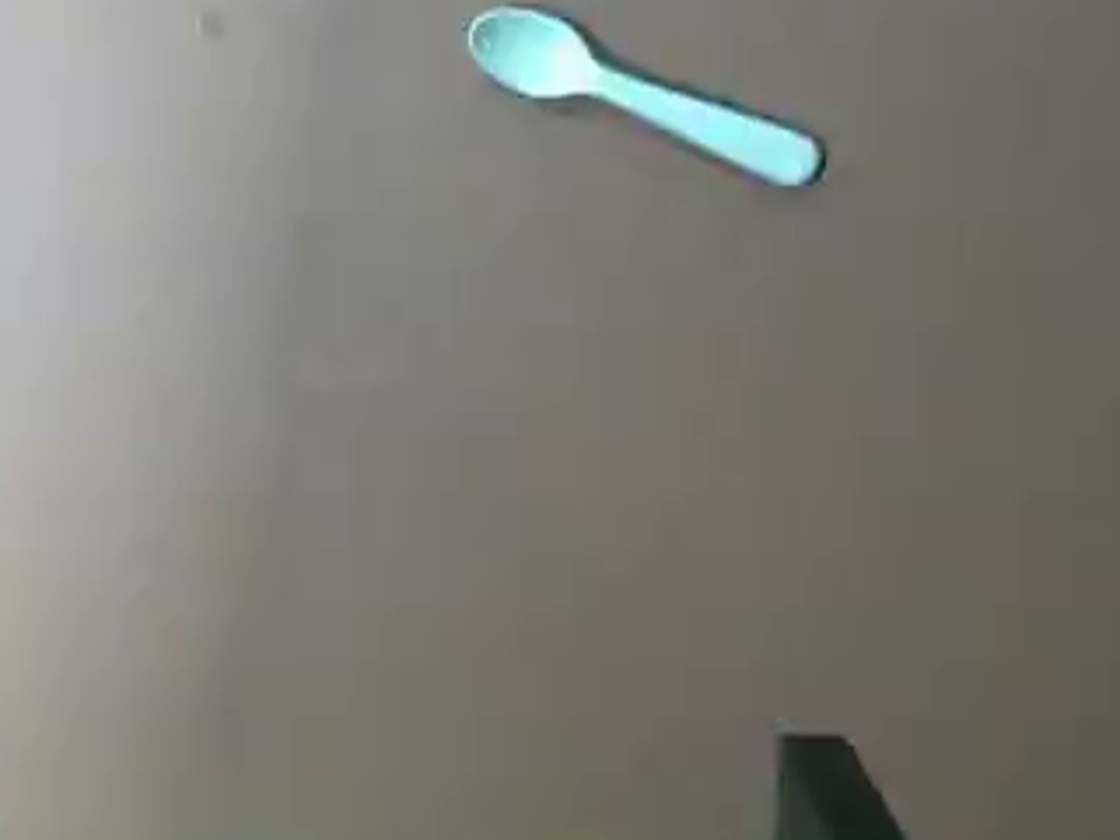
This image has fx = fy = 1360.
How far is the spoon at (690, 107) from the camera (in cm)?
58.1
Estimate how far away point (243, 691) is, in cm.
65.7
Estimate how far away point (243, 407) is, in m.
0.621
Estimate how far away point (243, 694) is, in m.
0.657
